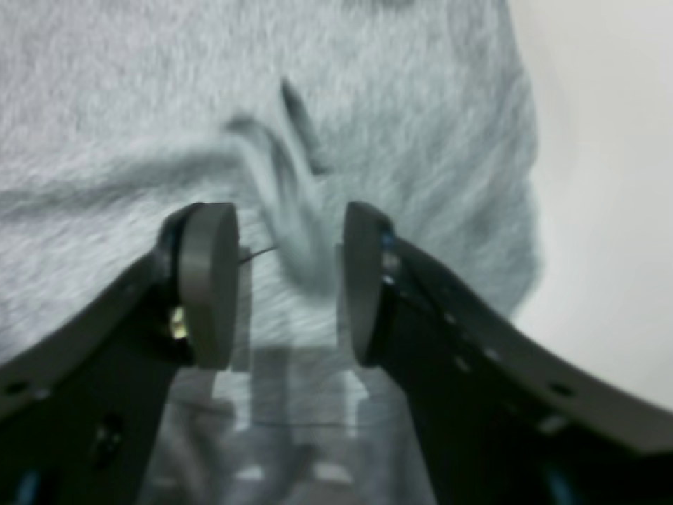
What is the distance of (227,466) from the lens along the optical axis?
14.5 cm

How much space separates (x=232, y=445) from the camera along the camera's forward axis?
0.480 feet

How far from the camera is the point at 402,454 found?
0.15m

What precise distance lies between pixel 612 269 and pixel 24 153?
0.26 m

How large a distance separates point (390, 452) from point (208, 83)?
17.1 cm

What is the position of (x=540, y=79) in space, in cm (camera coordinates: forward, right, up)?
(18.3, 9.3, 7.9)

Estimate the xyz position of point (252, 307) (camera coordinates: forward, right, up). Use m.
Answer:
(0.154, -0.035, -0.022)

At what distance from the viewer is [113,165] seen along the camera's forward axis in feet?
0.50

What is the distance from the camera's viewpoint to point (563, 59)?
18.6 centimetres

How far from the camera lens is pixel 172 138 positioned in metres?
0.16

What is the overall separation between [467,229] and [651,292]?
0.09 m

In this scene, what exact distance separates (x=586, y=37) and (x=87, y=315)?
0.23 meters

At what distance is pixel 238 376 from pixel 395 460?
7.0 centimetres

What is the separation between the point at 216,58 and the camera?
16.6 centimetres

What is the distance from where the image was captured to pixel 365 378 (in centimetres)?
15.6

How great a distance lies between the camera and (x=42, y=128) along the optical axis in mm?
154

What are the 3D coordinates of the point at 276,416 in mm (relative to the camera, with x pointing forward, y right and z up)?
(150, -24, -65)

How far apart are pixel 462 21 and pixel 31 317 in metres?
0.23
